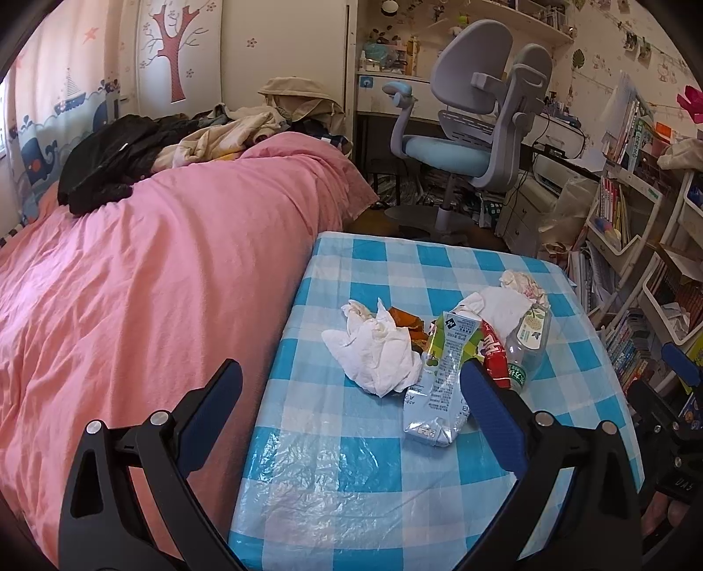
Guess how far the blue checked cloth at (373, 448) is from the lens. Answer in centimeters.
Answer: The depth is 21.4 cm.
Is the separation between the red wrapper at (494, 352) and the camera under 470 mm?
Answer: yes
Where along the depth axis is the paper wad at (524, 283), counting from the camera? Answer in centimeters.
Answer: Roughly 36.1 cm.
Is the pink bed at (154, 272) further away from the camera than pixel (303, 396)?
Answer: yes
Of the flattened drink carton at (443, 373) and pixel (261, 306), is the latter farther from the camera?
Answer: yes
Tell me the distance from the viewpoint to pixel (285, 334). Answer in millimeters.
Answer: 308 mm.
